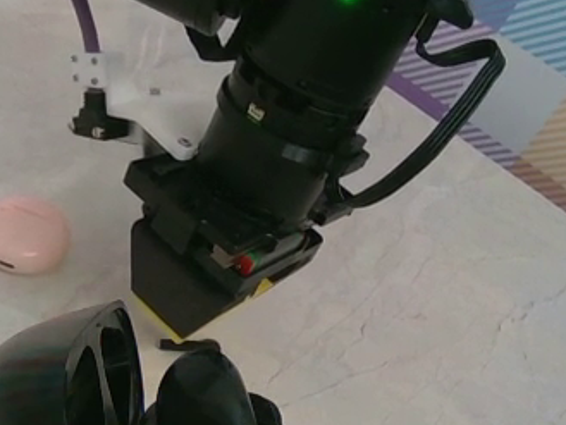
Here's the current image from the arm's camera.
From the viewpoint of this shot, is the round pink puck @ 21,234 under 20 centimetres away? (yes/no)
Answer: no
point 486,269 vs point 107,357, which is further away
Answer: point 486,269
From where this photo was taken, how far away is point 97,164? A rough figure will do.
Answer: 44 centimetres
If I'm looking through this camera, how far away is point 4,19? A rough figure will do.
Answer: 53 centimetres
Is point 171,253 more remote from the camera than point 458,362? (yes/no)
Answer: no
How far off is point 19,231 from whoever took this picture? A rough figure will do.
Answer: 35 centimetres
